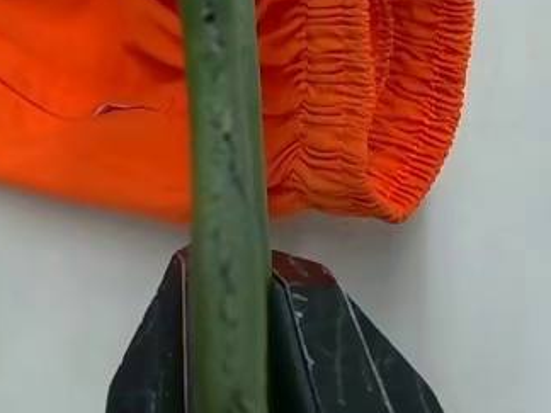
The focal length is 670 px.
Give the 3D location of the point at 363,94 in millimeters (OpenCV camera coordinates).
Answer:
(15, -20, 123)

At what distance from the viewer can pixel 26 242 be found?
0.20m

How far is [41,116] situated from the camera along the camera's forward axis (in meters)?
0.20

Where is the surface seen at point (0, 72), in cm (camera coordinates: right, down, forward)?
(-8.6, -4.2, 20.3)

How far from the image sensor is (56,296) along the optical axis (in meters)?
0.20

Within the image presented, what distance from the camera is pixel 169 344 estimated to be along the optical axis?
0.223 ft

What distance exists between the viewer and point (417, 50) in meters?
0.15

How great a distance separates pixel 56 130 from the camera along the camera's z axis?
19.6cm

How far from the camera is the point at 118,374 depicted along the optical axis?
0.219 ft

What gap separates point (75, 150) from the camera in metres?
0.19

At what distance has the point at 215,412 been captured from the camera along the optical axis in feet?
0.21
